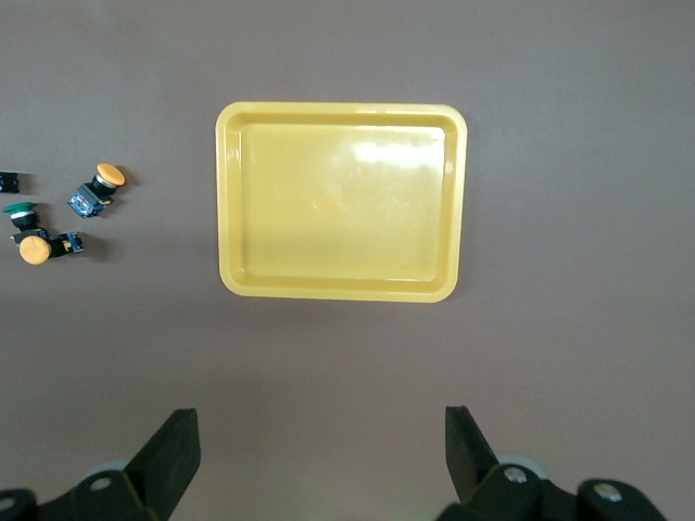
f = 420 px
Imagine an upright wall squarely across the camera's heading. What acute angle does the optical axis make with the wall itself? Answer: Approx. 10 degrees
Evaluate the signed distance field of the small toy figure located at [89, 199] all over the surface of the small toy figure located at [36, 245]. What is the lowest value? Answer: Approx. 1.2 inches
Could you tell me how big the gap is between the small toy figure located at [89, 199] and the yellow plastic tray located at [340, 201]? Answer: Approx. 5.5 inches
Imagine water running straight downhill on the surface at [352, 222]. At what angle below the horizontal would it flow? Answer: Approx. 0 degrees
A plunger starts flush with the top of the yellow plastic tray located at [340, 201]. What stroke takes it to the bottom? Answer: Approx. 1.0 inches
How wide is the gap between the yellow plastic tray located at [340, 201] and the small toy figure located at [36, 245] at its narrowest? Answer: Approx. 8.2 inches
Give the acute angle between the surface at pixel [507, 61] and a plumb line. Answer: Approx. 90 degrees
